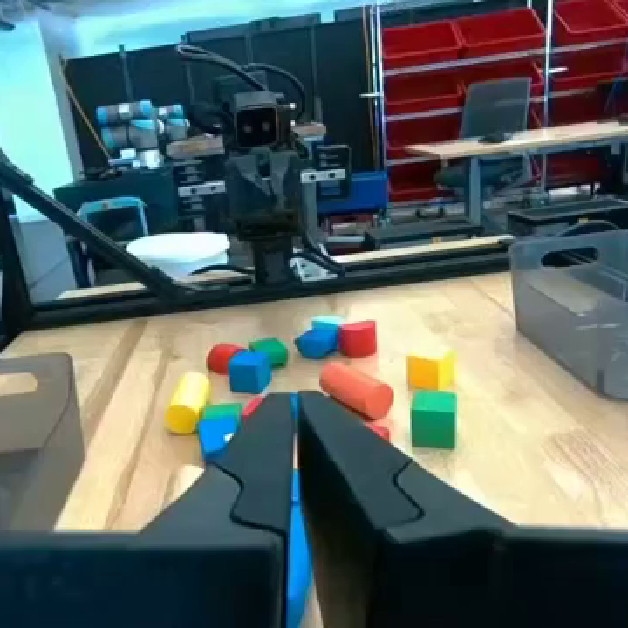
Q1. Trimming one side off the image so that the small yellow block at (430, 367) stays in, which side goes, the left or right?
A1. left

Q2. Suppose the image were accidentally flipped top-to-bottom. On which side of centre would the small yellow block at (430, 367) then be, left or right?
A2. right

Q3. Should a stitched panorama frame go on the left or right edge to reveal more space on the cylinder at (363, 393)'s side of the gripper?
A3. right

